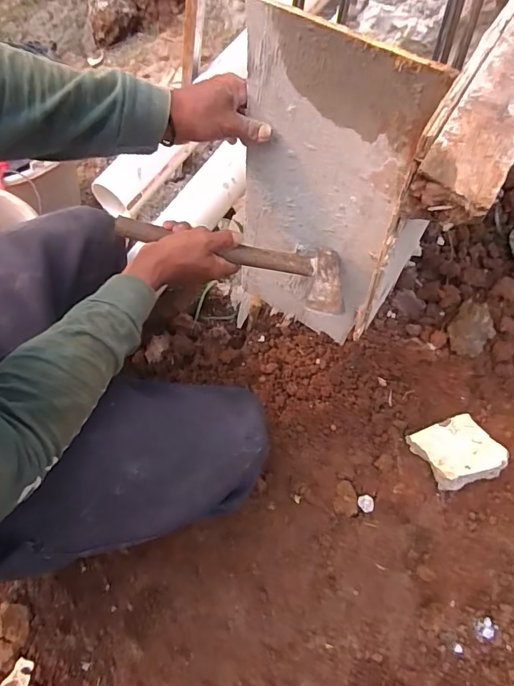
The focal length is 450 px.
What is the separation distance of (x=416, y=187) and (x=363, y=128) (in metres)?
0.150

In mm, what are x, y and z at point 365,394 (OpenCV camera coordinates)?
(159, 76, 676)

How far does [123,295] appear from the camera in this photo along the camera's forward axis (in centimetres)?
47.5

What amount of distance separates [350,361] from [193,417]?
0.304 m

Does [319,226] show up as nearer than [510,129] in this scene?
No

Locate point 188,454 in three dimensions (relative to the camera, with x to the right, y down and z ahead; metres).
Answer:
(-0.075, 0.121, 0.486)

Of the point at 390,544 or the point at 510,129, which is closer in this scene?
the point at 510,129

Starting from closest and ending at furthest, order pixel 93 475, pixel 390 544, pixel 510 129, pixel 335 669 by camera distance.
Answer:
pixel 510 129 → pixel 93 475 → pixel 335 669 → pixel 390 544

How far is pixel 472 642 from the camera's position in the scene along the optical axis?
55.5 centimetres

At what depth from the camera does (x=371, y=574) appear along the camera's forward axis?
0.590 metres

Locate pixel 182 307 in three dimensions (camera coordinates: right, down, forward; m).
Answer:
(-0.144, -0.067, 0.863)

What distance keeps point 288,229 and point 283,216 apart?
22 mm

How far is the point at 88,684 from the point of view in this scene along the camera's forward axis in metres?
0.562

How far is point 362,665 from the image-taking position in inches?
21.46

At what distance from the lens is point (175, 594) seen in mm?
612

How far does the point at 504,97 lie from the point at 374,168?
0.455 feet

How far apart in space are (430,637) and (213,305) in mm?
661

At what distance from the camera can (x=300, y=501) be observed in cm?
63.3

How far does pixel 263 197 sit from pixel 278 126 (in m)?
0.116

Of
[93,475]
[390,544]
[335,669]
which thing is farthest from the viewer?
[390,544]

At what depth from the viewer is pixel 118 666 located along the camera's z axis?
1.880ft

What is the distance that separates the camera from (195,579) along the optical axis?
0.615 meters

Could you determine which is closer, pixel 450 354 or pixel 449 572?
pixel 449 572
